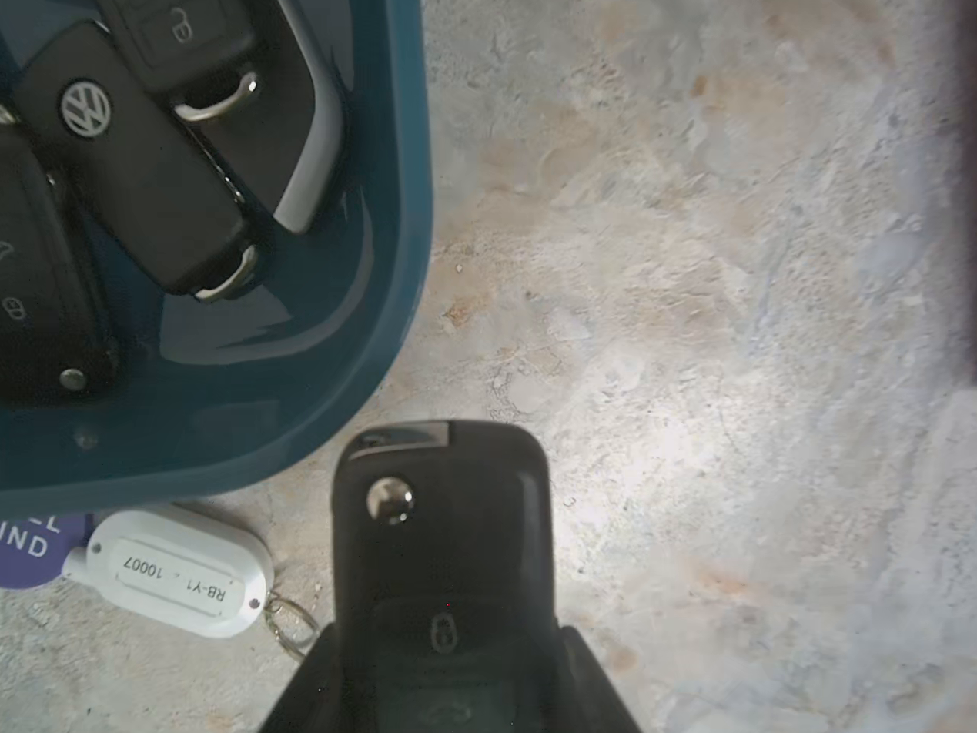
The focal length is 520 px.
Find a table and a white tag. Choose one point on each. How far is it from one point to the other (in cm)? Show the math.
Table: at (737, 348), depth ≈ 15.7 cm
White tag: at (178, 575), depth ≈ 15.2 cm
Gap across the image ≈ 17.9 cm
Depth gap = 15.7 - 15.2 = 0.5 cm
Total distance = √(gap across the image² + depth gap²) = √(17.9² + 0.5²) = 17.9 cm
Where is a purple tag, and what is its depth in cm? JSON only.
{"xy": [11, 543], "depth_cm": 15.6}
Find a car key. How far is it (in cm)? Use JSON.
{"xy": [442, 530], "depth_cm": 7.5}
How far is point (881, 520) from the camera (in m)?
0.17
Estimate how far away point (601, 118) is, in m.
0.14
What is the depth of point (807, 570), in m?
0.17
